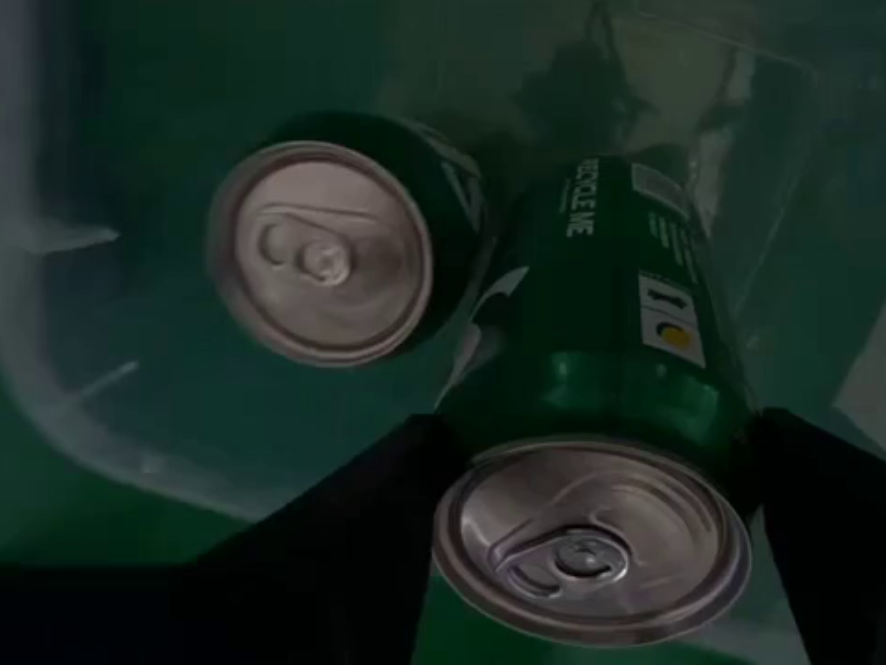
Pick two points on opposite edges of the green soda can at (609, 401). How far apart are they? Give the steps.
Actual size ≈ 5.3 cm
Opposite edges: (442, 397), (750, 405)
Size in pixels = √((750 - 442)² + (405 - 397)²) = 308 px
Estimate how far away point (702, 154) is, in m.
0.238
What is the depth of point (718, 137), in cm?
23.6
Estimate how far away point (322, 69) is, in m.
0.242
